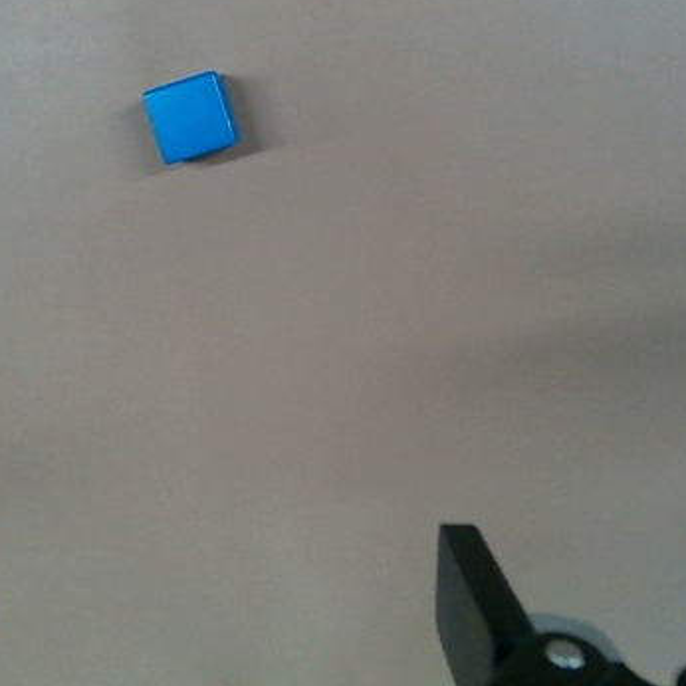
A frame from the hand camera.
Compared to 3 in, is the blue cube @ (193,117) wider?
nope
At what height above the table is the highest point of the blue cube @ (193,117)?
It reaches 2.1 in.
